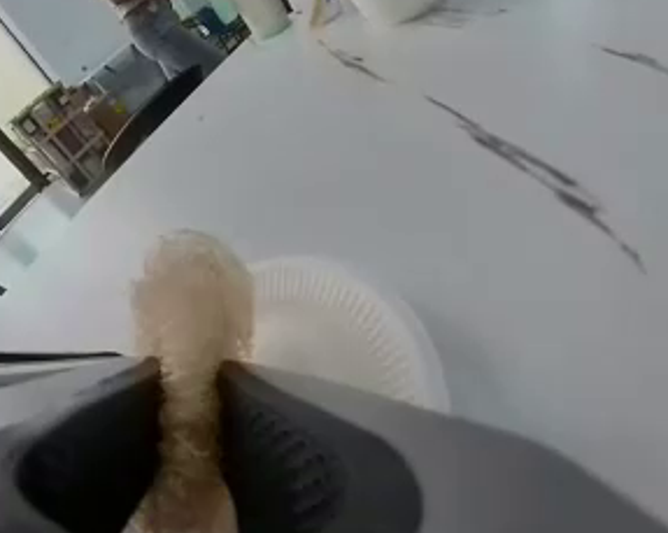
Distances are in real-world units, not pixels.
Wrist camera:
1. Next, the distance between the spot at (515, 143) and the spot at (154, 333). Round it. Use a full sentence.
The direct distance between the spot at (515, 143) and the spot at (154, 333) works out to 20 cm.
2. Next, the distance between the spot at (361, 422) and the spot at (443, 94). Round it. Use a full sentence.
The direct distance between the spot at (361, 422) and the spot at (443, 94) works out to 23 cm.
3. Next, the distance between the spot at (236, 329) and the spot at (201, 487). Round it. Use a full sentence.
The direct distance between the spot at (236, 329) and the spot at (201, 487) works out to 6 cm.
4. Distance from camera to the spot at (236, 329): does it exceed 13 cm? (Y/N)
N
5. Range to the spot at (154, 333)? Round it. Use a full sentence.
The spot at (154, 333) has a depth from the camera of 10 cm.
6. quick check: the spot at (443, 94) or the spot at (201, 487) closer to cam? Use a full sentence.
Of the two, the spot at (443, 94) and the spot at (201, 487), the one nearest the camera is the spot at (201, 487).
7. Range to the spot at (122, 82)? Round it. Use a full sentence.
From where the picture was taken, the spot at (122, 82) is about 285 cm away.
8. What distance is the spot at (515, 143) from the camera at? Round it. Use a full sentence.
Relative to the camera, the spot at (515, 143) sits at a depth of 19 cm.
